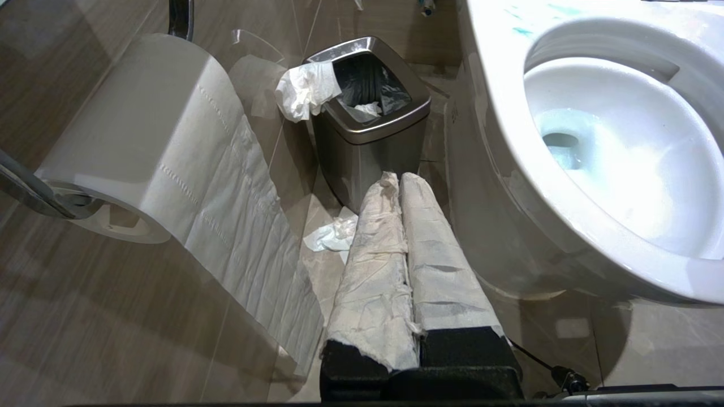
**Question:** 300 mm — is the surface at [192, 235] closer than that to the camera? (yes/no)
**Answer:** yes

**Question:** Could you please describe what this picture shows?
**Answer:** A gripper with paper-like wrapping on its fingers points down in a bathroom, with a hanging roll of toilet paper on the left, a small bin with a dark liner ahead, and a white toilet on the right.

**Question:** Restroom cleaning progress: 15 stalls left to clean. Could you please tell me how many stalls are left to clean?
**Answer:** There are 15 stalls left to clean.

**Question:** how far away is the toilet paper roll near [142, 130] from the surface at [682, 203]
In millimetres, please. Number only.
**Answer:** 634

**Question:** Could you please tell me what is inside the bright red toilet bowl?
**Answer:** The toilet bowl is white rather than red, and there is some water in it.

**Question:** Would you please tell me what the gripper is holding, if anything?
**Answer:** Nothing; its fingers are closed and empty.

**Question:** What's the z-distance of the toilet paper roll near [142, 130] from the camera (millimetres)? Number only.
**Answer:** 182

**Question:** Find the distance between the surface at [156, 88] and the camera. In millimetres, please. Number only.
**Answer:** 197

